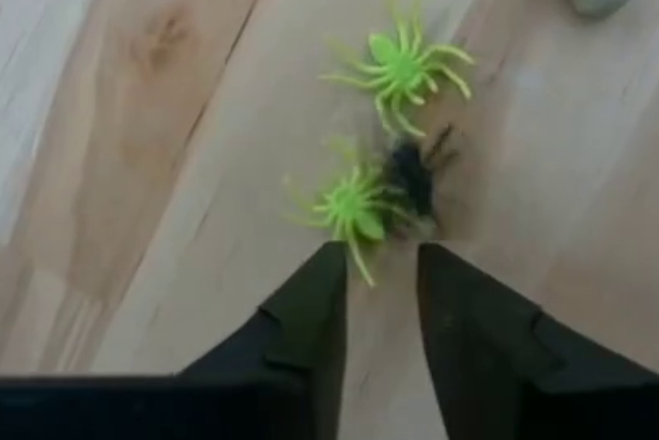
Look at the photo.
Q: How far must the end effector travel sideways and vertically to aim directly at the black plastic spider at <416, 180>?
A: right: 0.9 centimeters, up: 1.1 centimeters
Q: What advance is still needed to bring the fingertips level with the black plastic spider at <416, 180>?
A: 2.1 centimeters
